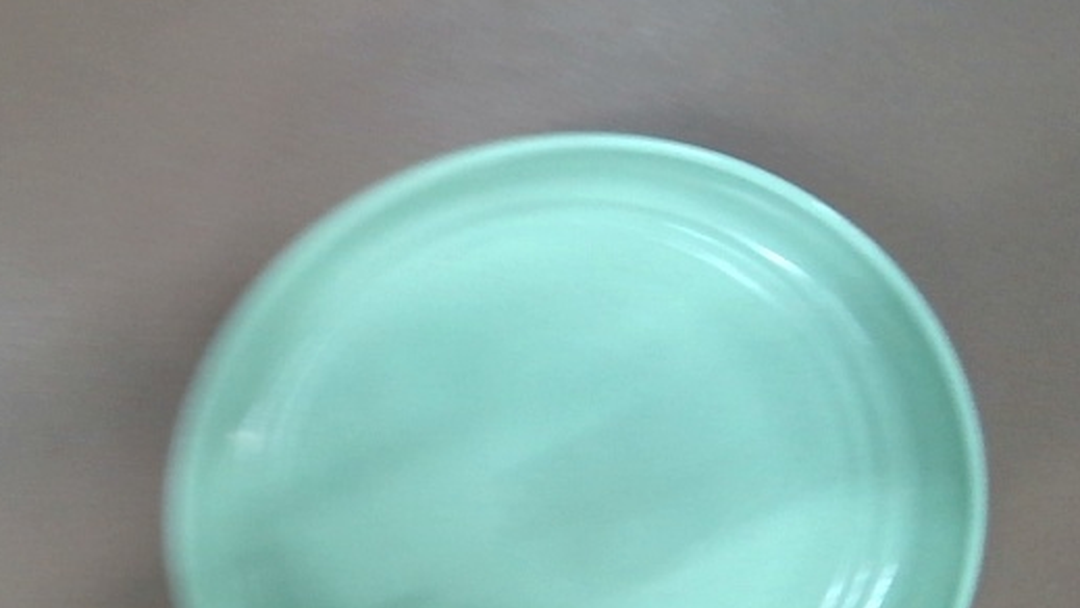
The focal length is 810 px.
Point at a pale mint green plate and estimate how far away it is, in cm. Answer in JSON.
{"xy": [619, 415], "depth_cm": 21.2}
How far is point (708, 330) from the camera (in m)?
0.205
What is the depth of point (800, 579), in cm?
22.0
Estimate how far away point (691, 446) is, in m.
0.213
